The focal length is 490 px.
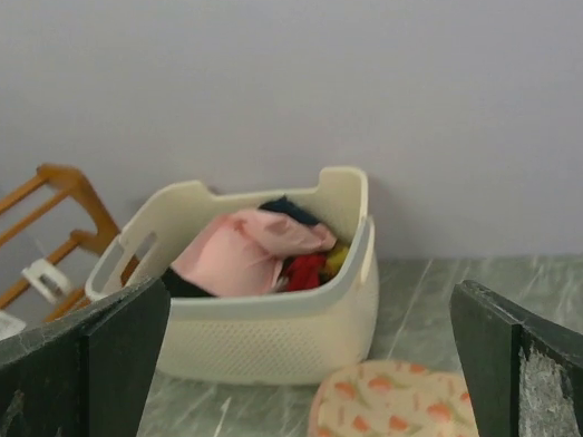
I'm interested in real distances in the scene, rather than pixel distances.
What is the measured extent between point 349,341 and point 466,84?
0.363 meters

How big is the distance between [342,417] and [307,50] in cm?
46.9

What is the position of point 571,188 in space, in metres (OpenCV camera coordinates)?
(0.398, -0.042, 0.660)

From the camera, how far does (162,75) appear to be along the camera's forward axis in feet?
2.380

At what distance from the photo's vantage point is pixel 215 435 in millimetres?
649

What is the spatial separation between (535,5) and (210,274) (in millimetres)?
550

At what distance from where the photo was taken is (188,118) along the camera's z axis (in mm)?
760

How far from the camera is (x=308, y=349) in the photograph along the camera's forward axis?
1.977 feet

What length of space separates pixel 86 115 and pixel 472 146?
1.989 feet

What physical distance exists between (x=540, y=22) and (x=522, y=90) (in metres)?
0.084

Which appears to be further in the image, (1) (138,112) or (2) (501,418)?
(1) (138,112)

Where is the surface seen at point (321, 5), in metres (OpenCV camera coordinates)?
(0.038, -0.263, 0.601)

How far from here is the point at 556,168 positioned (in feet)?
2.127

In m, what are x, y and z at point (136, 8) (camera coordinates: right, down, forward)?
(-0.207, -0.282, 0.670)

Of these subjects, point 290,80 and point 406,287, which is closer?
point 290,80

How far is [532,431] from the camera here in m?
0.087

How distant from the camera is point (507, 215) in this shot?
71.5cm

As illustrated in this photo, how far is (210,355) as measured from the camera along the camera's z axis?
2.148 ft

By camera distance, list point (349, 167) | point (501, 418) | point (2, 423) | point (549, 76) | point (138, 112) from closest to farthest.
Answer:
point (2, 423), point (501, 418), point (549, 76), point (349, 167), point (138, 112)

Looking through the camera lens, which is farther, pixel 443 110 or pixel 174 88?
pixel 174 88

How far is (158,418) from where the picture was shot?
27.48 inches

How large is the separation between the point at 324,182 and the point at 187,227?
25.4 centimetres

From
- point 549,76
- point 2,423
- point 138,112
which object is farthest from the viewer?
point 138,112
